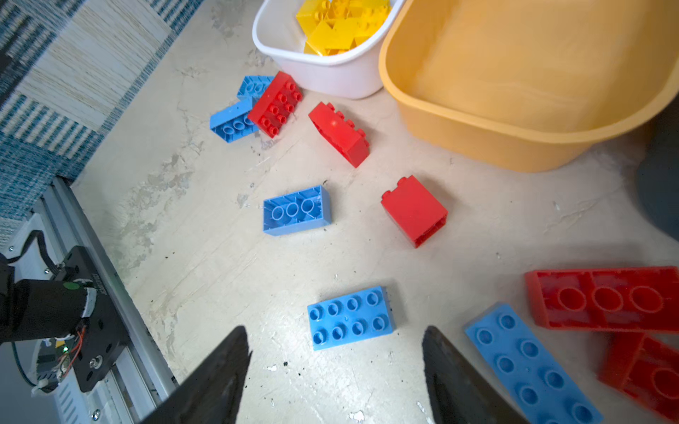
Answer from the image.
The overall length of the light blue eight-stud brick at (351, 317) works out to 6.7 cm.
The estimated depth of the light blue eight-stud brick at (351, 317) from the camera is 18.5 cm.
